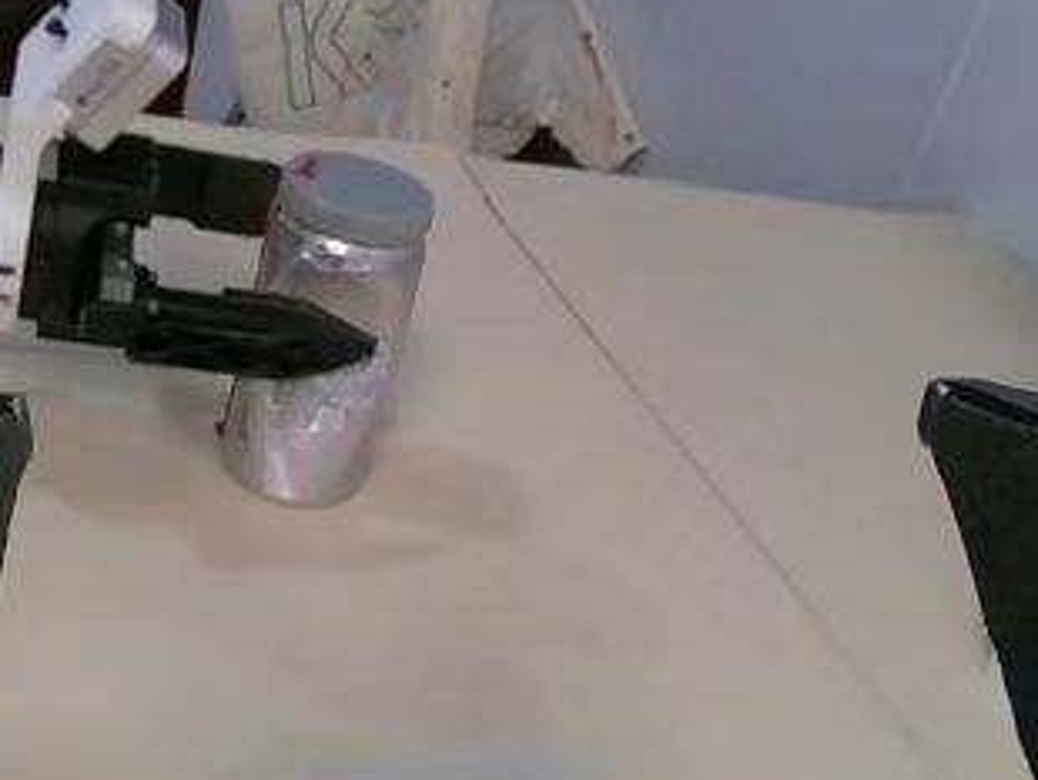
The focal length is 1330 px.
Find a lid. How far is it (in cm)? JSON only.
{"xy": [346, 195], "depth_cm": 41.8}
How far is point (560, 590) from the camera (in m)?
0.443
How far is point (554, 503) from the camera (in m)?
0.487
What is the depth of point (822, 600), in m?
0.475
